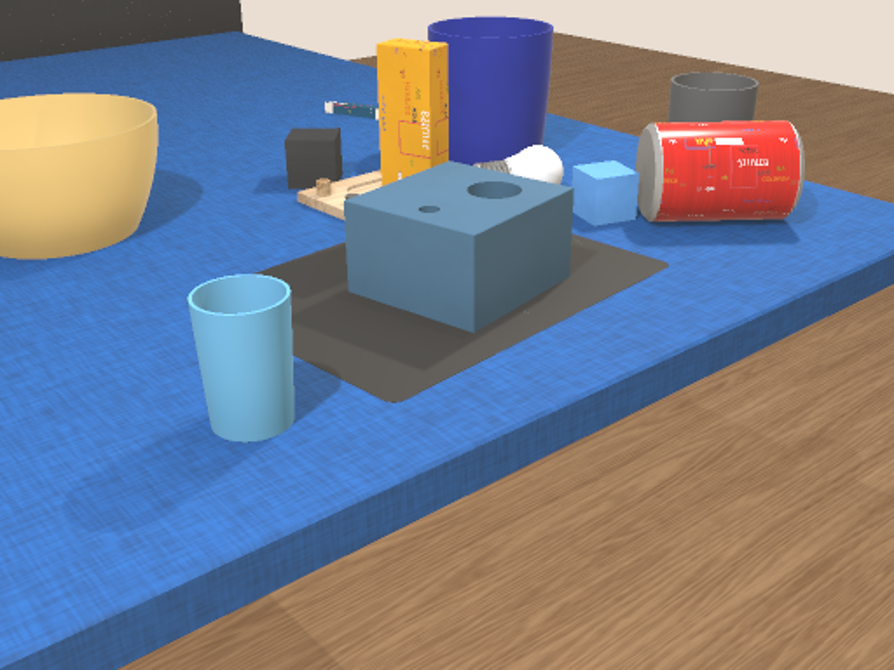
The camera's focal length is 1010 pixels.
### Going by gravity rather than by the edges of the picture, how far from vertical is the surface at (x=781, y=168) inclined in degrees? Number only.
20

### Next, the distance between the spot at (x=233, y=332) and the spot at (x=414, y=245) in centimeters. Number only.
17.1

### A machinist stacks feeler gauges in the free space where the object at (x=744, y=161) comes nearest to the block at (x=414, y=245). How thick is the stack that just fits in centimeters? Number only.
10.6

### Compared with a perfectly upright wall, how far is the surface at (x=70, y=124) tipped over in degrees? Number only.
10

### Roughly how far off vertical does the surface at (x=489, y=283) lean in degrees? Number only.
0

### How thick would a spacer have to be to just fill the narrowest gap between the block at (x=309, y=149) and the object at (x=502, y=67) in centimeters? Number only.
8.6

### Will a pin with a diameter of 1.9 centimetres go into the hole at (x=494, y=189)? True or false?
True

